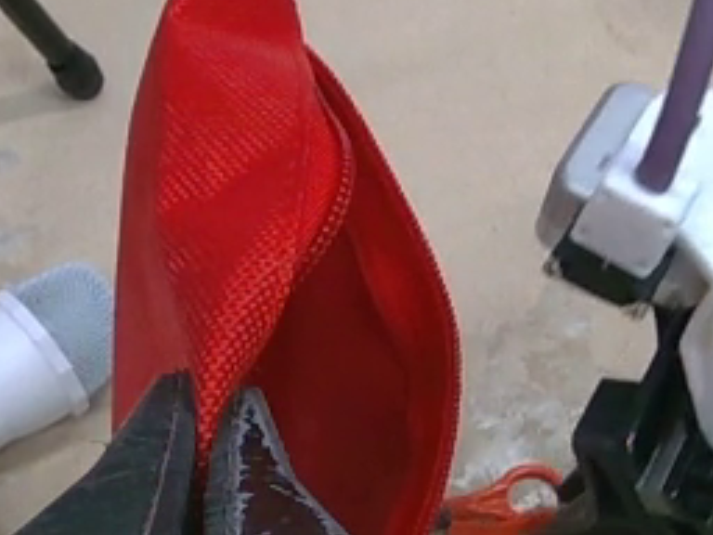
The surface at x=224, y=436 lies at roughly 121 millimeters from the camera.
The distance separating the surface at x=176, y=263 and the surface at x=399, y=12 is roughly 386 millimeters.
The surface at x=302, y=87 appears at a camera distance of 163 millimeters.
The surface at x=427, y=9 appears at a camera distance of 510 millimeters.
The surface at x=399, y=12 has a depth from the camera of 505 millimeters.
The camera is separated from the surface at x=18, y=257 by 406 millimeters.
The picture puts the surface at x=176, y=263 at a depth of 140 millimeters.
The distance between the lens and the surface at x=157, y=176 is 153 millimeters.
